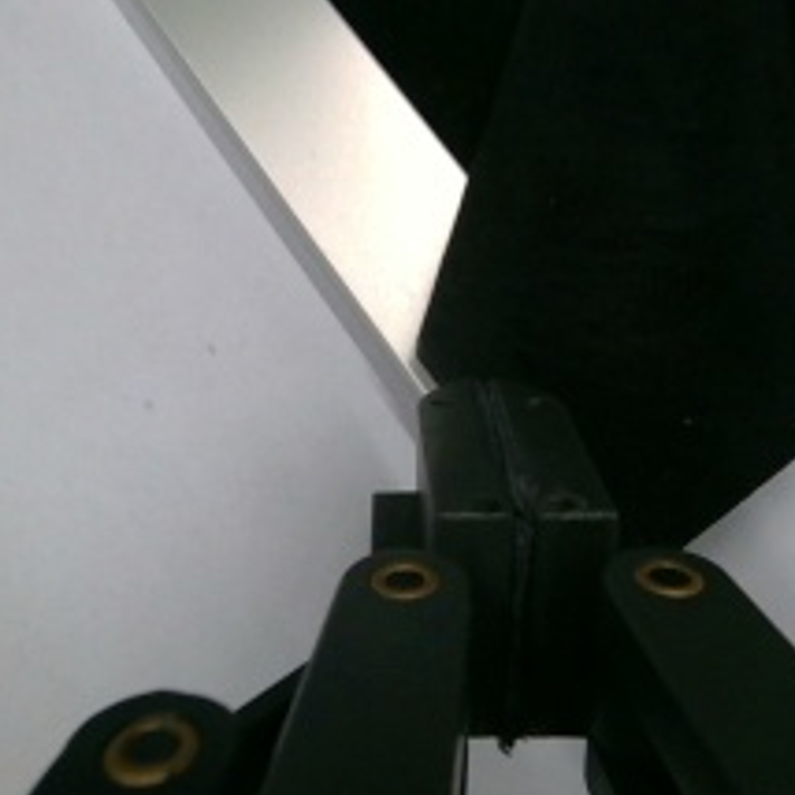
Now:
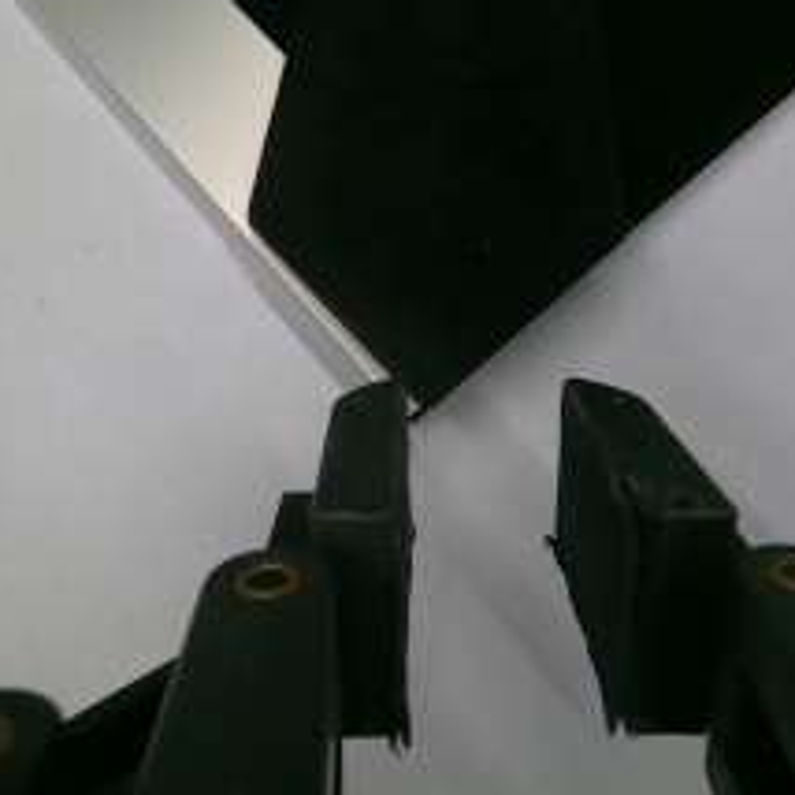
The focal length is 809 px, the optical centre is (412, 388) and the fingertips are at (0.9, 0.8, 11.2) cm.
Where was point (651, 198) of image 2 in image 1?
out of view
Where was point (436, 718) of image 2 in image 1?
out of view
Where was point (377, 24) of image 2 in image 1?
[566, 148]
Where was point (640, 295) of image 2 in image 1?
out of view
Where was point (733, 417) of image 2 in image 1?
out of view
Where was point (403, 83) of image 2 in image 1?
[591, 218]
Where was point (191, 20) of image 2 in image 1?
[353, 108]
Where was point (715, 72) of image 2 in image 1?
out of view
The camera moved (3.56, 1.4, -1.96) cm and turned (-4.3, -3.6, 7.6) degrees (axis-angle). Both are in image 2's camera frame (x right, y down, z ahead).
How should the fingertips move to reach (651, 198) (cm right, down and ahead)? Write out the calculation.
Same point in image 1: out of view, so can't triangulate
Depth ~ 15.0 cm
Right of the camera = (x - centre x) * depth / focal length = (651 - 412) * 15.0 / 809 = 4.4 cm
Down from the camera = (y - centre y) * depth / focal length = (198 - 388) * 15.0 / 809 = -3.5 cm
Offset = (right, down, depth) - fingertips = (4.4, -3.5, 15.0) - (0.9, 0.8, 11.2) = (3.5, -4.3, 3.8) cm
Between the fingers? no
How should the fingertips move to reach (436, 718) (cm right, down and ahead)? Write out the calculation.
Same point in image 1: out of view, so can't triangulate
Depth ~ 13.5 cm
Right of the camera = (x - centre x) * depth / focal length = (436 - 412) * 13.5 / 809 = 0.4 cm
Down from the camera = (y - centre y) * depth / focal length = (718 - 388) * 13.5 / 809 = 5.5 cm
Offset = (right, down, depth) - fingertips = (0.4, 5.5, 13.5) - (0.9, 0.8, 11.2) = (-0.5, 4.7, 2.3) cm
Between the fingers? no
